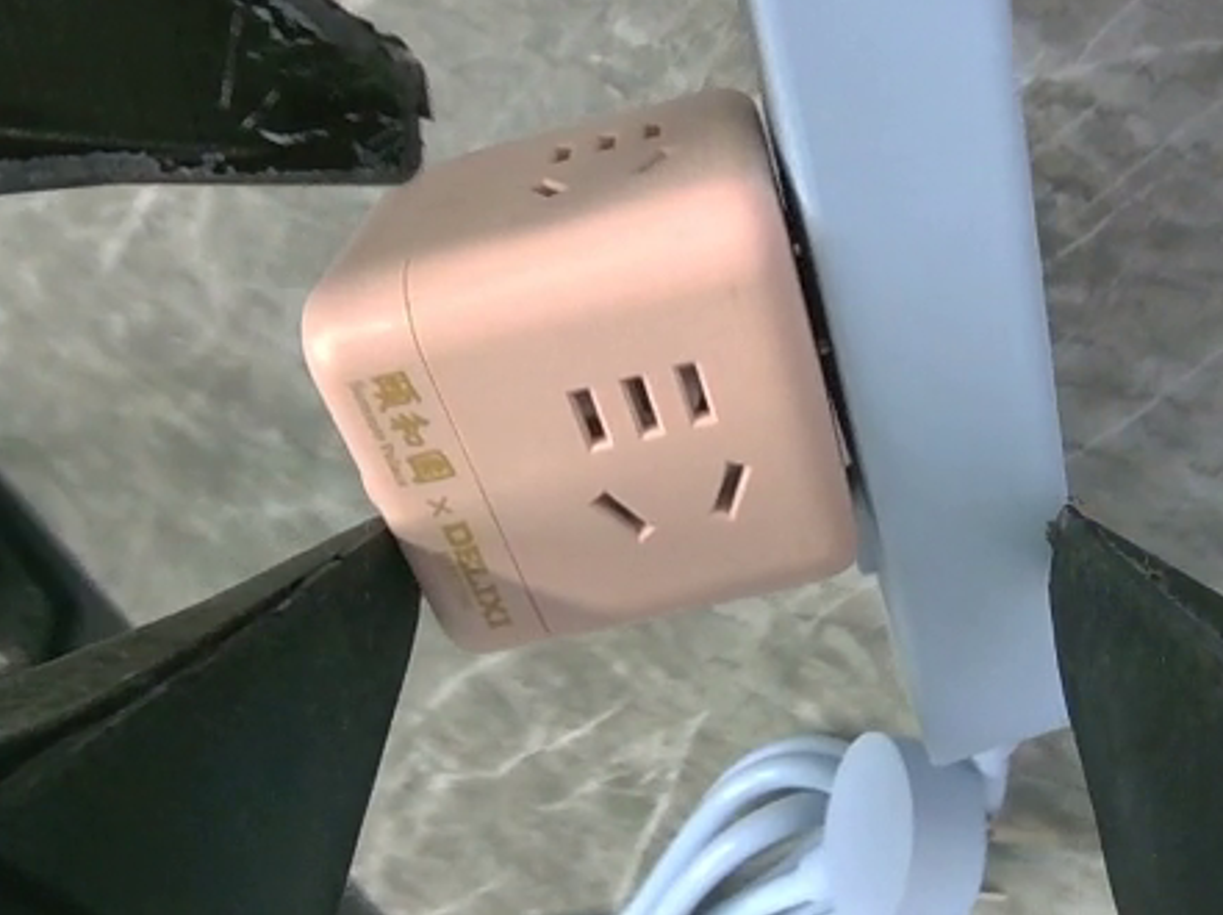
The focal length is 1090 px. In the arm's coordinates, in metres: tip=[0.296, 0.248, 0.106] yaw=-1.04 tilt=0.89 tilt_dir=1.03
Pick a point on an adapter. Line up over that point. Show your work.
Adapter: at (558, 339)
Where the gripper would land: (728, 540)
Error right in the image ≈ -0.003 m
Error up in the image ≈ 0.029 m
Image right, in the arm's axes = (cos(yaw), sin(yaw)) = (cos(-1.04), sin(-1.04)) = (0.506, -0.862)
Image up, in the arm's axes = (-sin(yaw), cos(yaw)) = (0.862, 0.506)
Move = error right × image right + error up × image up = -0.003 × (0.506, -0.862) + 0.029 × (0.862, 0.506) = (0.023, 0.017) m
New position = tip + move = (0.296, 0.248) + (0.023, 0.017) = (0.319, 0.265) m
Length of the move = √(0.023² + 0.017²) = 0.029 m
Already lined up (within 0.02 m)? 0.029 ≥ 0.02, so no
